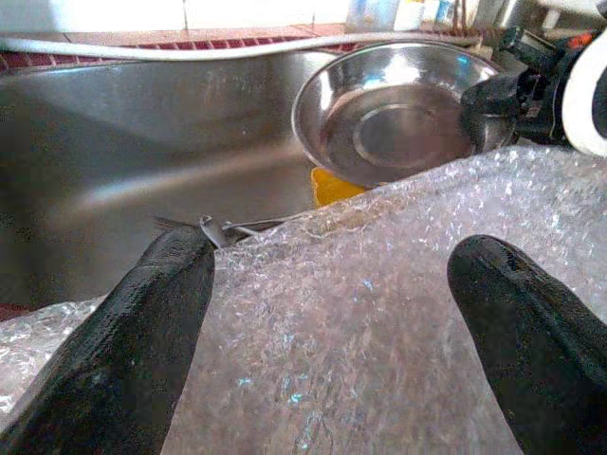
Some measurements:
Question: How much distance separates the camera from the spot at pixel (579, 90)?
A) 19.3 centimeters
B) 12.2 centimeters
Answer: A)

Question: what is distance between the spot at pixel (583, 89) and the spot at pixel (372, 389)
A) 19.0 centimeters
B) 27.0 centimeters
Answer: A)

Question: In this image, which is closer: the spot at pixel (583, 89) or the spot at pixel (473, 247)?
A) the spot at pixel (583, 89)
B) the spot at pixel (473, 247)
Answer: B)

